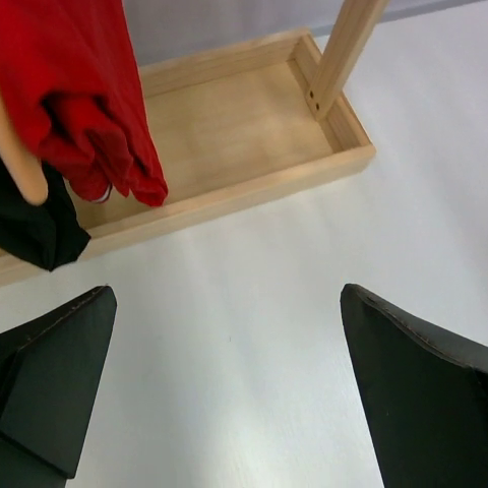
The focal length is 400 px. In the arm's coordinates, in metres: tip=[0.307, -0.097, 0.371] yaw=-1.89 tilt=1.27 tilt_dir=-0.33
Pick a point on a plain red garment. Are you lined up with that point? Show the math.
Plain red garment: at (61, 53)
Spot straight below the gripper: (217, 375)
Error right in the picture ≈ -0.059 m
Error up in the picture ≈ 0.072 m
Picture right, in the arm's axes = (cos(yaw), sin(yaw)) = (cos(-1.89), sin(-1.89)) = (-0.314, -0.949)
Picture up, in the arm's axes = (-sin(yaw), cos(yaw)) = (0.949, -0.314)
Move = error right × picture right + error up × picture up = -0.059 × (-0.314, -0.949) + 0.072 × (0.949, -0.314) = (0.087, 0.033) m
Target = tip + move = (0.307, -0.097) + (0.087, 0.033) = (0.394, -0.064) m
Length of the move = √(0.087² + 0.033²) = 0.093 m
Lined up (within 0.02 m)? 0.093 ≥ 0.02, so no
